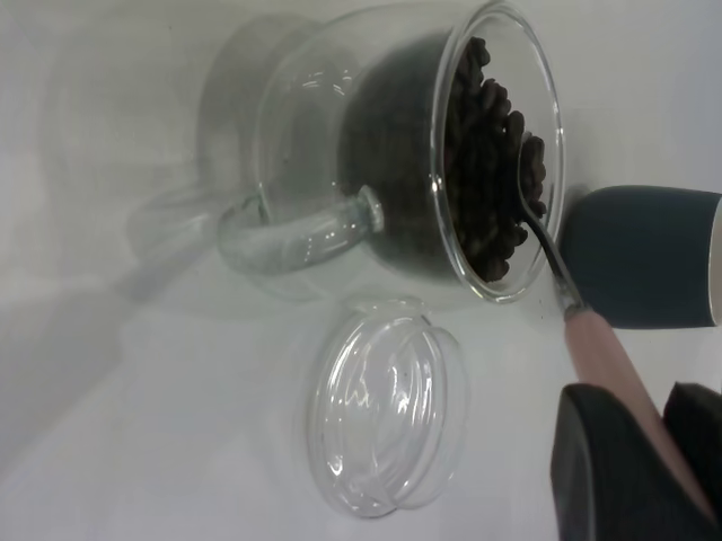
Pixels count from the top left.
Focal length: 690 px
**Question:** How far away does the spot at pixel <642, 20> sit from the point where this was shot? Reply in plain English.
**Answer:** Approximately 22.5 inches.

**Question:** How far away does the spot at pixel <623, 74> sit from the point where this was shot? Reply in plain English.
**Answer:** Approximately 21.2 inches.

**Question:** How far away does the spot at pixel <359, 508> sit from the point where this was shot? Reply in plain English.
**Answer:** Approximately 11.6 inches.

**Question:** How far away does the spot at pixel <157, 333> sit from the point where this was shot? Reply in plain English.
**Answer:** Approximately 8.3 inches.

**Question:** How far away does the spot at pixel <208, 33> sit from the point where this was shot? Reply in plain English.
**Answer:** Approximately 8.7 inches.

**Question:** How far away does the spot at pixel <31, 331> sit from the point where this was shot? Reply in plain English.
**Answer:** Approximately 7.1 inches.

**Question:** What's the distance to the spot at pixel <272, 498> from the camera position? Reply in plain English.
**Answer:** 10.0 inches, roughly.

